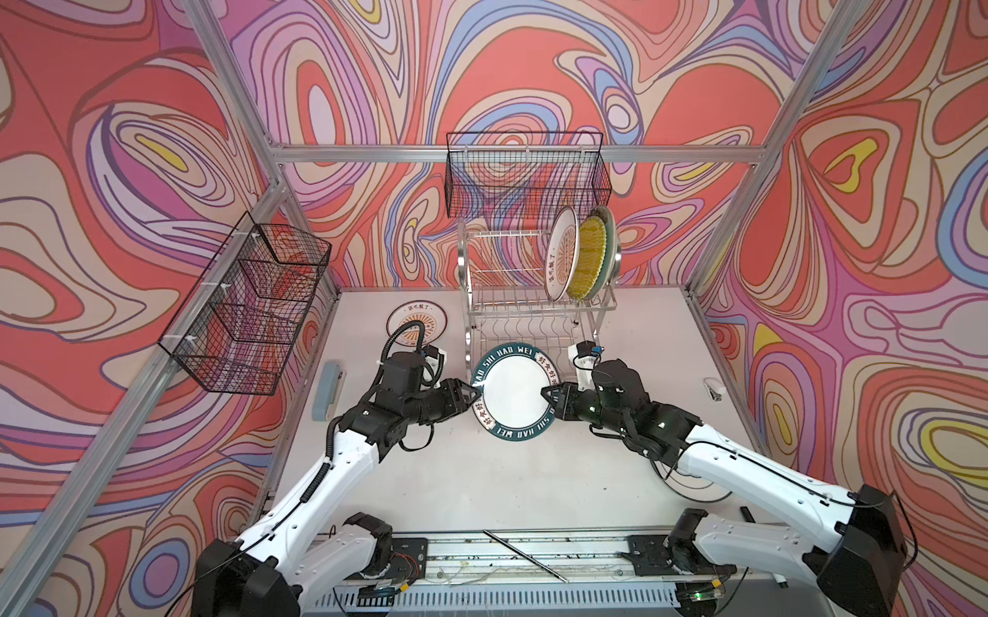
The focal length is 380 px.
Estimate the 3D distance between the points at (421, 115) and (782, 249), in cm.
89.4
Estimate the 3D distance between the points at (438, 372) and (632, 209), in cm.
73.4
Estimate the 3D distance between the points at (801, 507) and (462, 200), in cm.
93.6
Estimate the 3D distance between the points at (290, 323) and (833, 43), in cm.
118.1
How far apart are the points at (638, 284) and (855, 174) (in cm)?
61.6
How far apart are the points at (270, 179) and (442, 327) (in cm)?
57.4
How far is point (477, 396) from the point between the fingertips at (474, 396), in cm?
2.9
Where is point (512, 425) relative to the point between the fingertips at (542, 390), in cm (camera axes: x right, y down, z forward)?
-6.2, 7.3, 0.7
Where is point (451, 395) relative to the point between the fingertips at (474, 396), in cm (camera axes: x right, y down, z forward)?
-3.5, -2.1, -10.2
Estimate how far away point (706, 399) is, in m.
0.98
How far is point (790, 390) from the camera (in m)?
0.86
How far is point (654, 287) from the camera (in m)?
1.26
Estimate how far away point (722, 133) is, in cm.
90.0
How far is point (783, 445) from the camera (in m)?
0.89
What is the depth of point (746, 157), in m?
0.92
